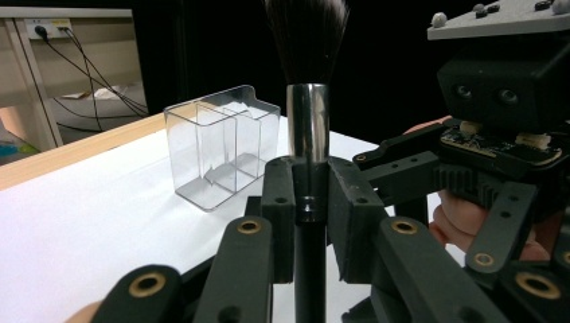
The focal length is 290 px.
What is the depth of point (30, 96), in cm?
132.5
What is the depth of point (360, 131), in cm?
105.8
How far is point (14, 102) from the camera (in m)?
1.294
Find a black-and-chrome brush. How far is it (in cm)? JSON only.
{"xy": [307, 22], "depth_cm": 7.9}
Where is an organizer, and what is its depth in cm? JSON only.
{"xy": [222, 125], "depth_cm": 27.9}
